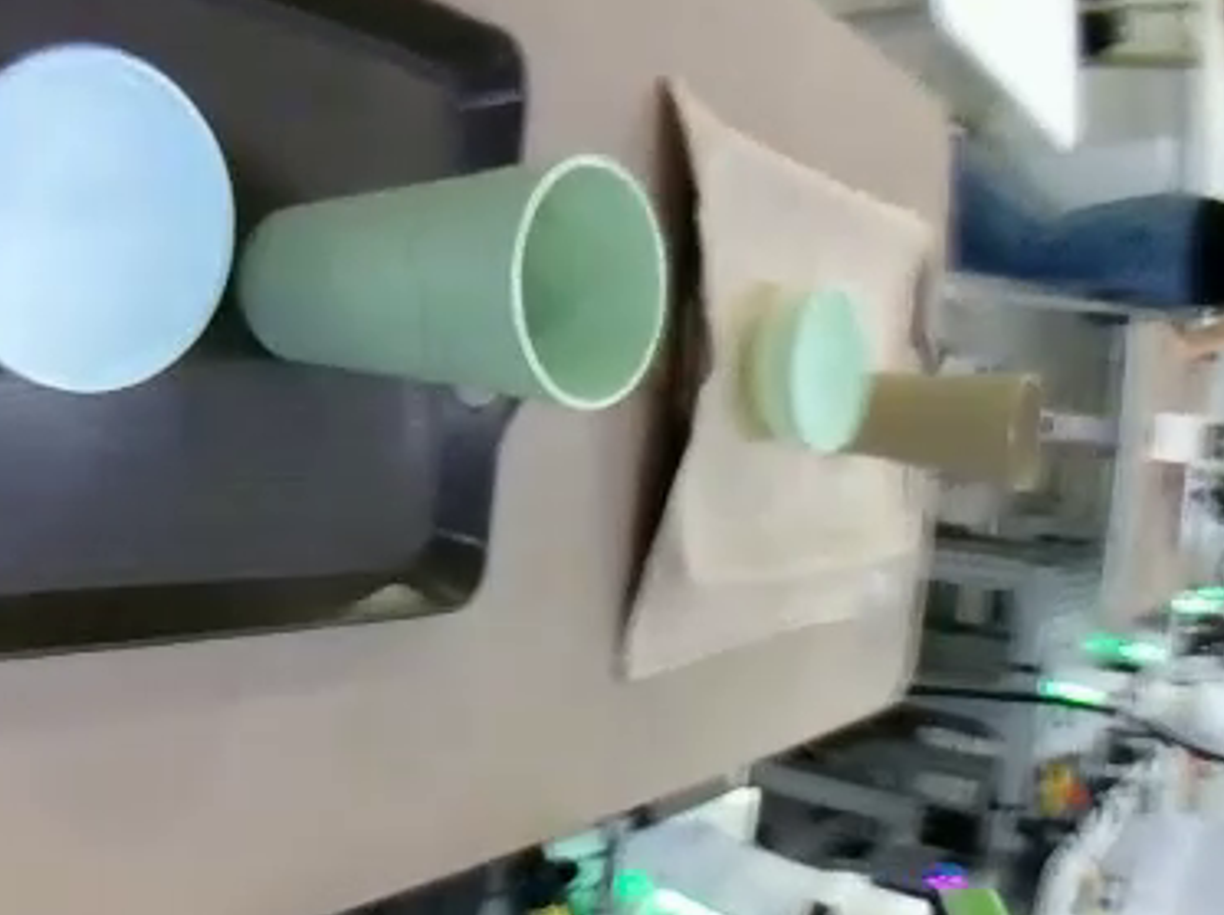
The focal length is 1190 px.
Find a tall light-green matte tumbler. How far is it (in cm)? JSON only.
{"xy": [470, 264], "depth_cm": 37.8}
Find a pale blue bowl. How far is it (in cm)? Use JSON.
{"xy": [77, 198], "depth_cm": 38.2}
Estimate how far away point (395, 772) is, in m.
0.59
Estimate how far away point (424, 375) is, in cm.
43.0
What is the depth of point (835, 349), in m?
0.81
